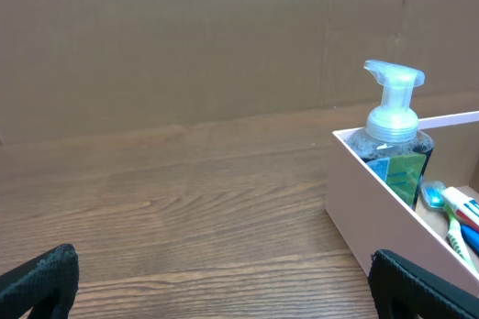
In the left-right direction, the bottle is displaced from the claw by 14.8cm to the right.
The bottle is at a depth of 26.3cm.
